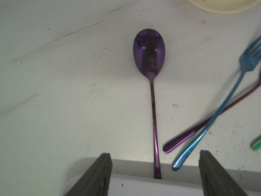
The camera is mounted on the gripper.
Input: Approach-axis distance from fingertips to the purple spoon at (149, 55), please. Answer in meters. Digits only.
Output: 0.091
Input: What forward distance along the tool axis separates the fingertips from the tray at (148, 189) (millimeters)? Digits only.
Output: 36
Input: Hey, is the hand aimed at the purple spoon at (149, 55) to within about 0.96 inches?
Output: No.
